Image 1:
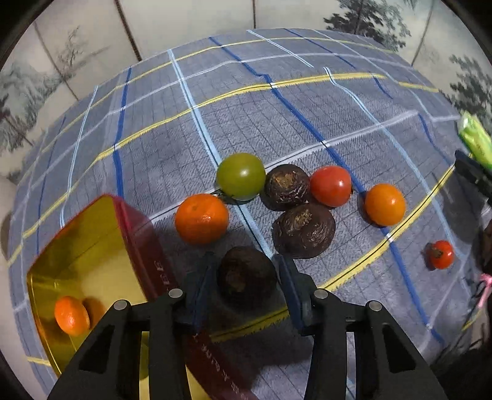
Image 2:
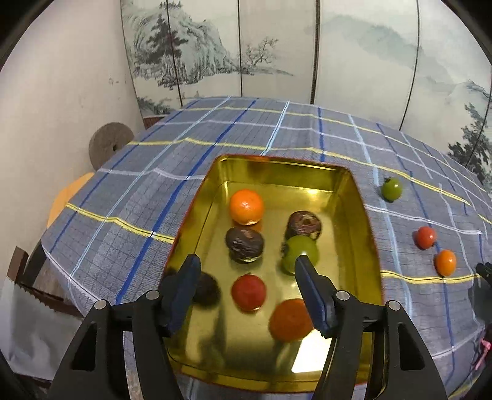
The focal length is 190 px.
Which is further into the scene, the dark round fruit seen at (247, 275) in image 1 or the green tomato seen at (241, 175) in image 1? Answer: Farther: the green tomato
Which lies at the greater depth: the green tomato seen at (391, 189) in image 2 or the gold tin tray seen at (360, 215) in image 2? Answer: I think the green tomato.
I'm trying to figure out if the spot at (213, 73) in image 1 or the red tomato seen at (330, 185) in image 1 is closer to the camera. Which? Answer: Closer: the red tomato seen at (330, 185) in image 1
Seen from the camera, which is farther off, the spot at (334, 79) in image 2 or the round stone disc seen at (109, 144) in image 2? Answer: The round stone disc seen at (109, 144) in image 2 is the farther one.
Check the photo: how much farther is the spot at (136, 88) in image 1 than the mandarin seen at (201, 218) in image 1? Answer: By about 12.5cm.
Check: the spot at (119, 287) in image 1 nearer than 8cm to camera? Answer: No.
